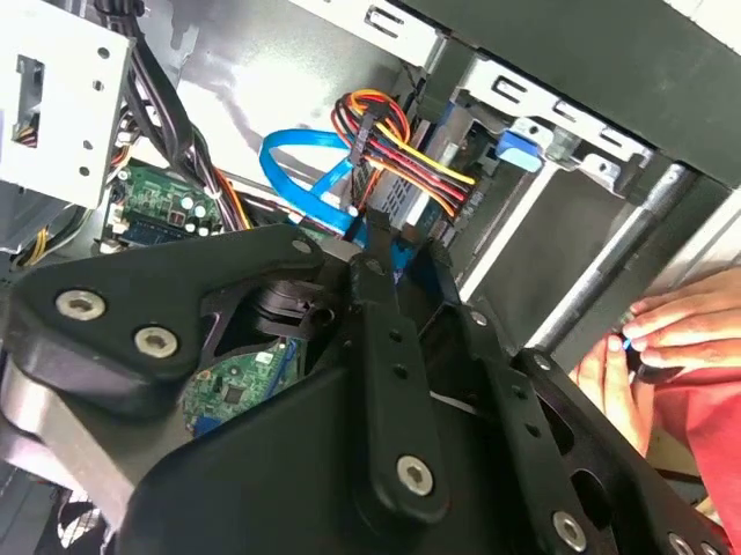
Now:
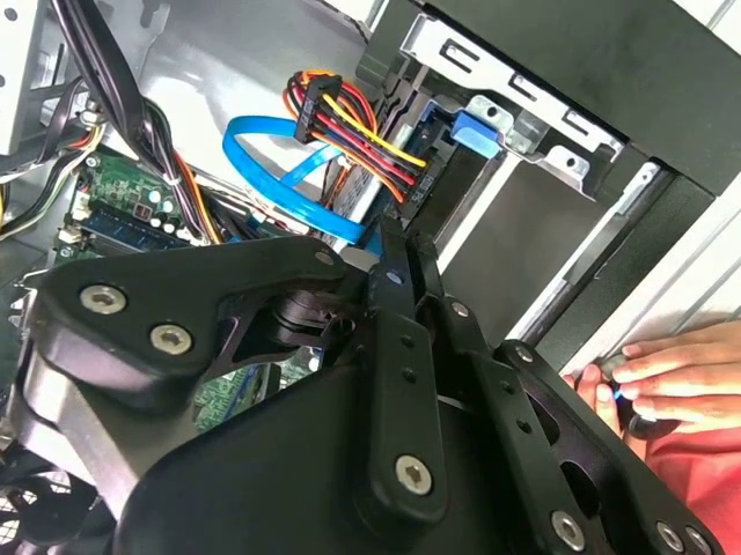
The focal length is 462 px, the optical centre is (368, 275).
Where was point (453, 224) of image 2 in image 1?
[496, 228]
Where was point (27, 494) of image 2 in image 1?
hidden
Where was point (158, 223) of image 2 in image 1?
[192, 228]
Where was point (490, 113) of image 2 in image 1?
[532, 132]
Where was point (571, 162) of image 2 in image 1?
[603, 167]
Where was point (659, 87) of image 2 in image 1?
[687, 102]
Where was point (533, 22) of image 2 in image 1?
[577, 57]
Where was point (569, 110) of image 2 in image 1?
[605, 127]
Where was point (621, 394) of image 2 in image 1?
[630, 346]
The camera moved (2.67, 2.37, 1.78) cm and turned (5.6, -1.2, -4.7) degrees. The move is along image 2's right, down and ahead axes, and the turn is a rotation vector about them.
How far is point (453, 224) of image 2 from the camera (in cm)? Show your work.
In image 1: (496, 228)
Lens distortion: small
With the camera's turn undone = (496, 228) rotated by (-5.6, 1.2, 4.7) degrees = (508, 284)
Disparity in y = 284 - 224 = 60 px
Pixels from centre = 284 - 275 = 9 px
Depth = (focal length · move down - pixels from centre · move ahead) / disparity = (462 · 2.37 - 9 · 1.78) / 60 = (1094.94 - 16.02) / 60 = 1078.92 / 60 = 18.0 cm
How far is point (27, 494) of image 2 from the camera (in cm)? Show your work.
In image 1: hidden, so can't triangulate
Estimated depth ≈ 32.6 cm
